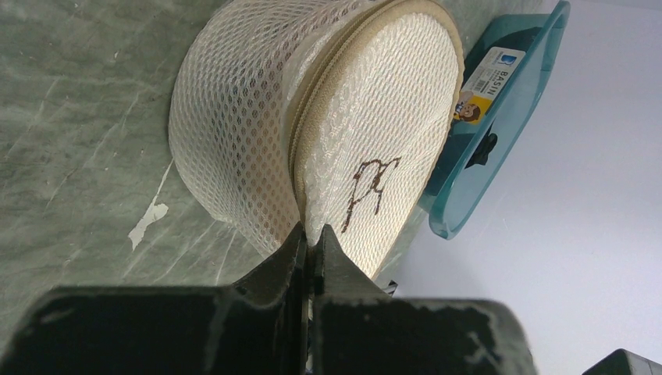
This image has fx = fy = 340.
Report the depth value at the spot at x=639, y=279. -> 56.9 cm
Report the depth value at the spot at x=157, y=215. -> 21.2 cm
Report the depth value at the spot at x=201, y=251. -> 25.6 cm
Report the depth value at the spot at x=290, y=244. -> 11.1 cm
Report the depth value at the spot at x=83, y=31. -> 14.3 cm
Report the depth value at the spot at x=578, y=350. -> 59.3 cm
